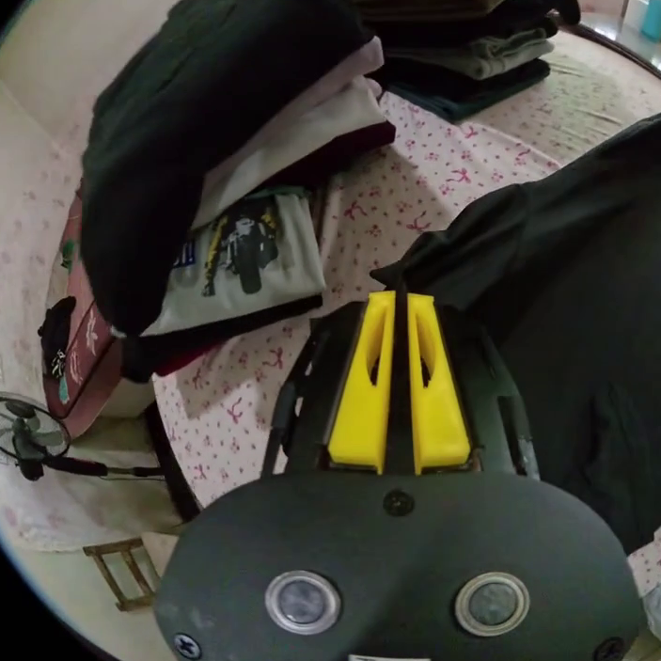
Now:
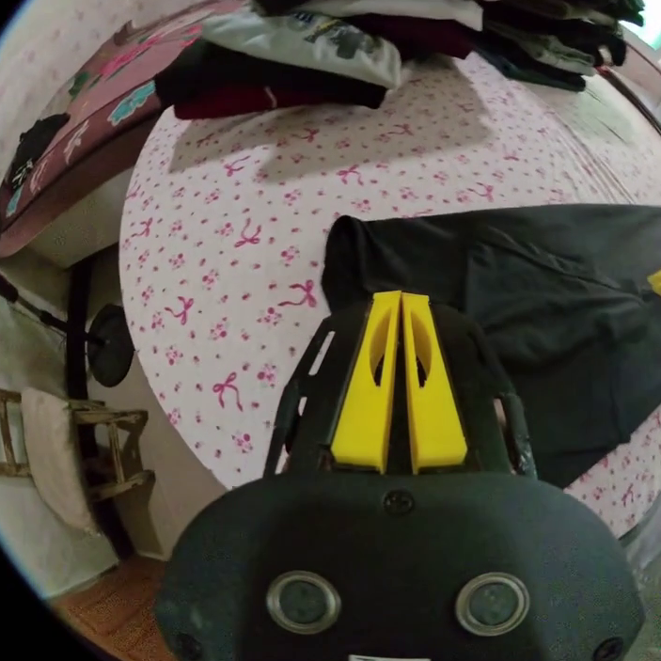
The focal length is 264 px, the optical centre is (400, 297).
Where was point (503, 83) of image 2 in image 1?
[453, 137]
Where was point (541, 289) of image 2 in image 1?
[547, 464]
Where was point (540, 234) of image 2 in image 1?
[543, 398]
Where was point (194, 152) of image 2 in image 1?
[195, 396]
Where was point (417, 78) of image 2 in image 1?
[351, 202]
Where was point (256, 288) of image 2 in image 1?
hidden
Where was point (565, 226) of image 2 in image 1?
[575, 363]
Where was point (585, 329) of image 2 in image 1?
[600, 479]
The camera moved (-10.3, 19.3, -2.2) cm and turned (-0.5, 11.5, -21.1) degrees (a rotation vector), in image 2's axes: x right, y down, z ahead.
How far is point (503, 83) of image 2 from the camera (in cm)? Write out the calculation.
In image 1: (453, 137)
Lens distortion: too large to triangulate
Depth by eye ~ 37.1 cm
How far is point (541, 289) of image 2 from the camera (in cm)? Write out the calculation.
In image 1: (547, 464)
Lens distortion: too large to triangulate
Depth by eye ~ 23.4 cm
